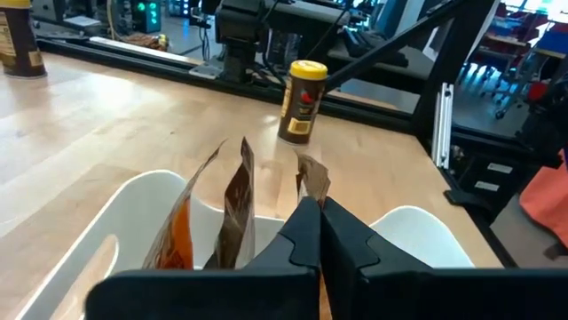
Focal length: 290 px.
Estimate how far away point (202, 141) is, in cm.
36.8
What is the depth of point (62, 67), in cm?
48.2
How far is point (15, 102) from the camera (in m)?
0.357
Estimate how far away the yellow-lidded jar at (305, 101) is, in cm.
38.9
